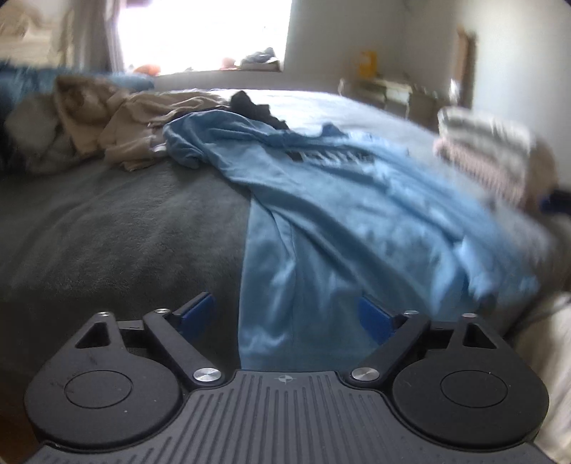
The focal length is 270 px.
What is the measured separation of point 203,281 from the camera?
20.4 centimetres

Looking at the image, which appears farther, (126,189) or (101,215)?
(126,189)

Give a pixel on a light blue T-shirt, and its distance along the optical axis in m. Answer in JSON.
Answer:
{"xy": [339, 200], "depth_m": 0.322}

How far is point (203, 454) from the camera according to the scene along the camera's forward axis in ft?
0.118

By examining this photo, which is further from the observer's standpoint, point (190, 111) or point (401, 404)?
point (190, 111)

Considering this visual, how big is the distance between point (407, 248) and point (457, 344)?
196mm

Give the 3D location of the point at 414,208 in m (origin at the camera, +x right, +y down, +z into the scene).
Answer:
(0.164, -0.035, 0.318)

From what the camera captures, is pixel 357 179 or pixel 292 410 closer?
pixel 292 410

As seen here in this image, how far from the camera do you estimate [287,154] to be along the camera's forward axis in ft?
1.402

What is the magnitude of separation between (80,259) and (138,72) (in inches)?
92.72

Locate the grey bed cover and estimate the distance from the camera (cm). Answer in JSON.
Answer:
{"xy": [125, 232], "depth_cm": 23.8}

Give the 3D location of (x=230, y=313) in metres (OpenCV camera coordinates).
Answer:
(-0.041, 0.056, 0.185)

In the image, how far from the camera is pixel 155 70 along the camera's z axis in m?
1.793

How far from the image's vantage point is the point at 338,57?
6.373 ft

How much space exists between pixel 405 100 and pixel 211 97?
1.543m

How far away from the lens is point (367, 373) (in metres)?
0.062

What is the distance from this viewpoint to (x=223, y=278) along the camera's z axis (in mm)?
208

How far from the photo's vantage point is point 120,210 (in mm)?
270

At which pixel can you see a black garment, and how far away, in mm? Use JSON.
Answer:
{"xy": [253, 106], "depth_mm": 568}

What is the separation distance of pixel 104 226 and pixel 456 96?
2.201 m
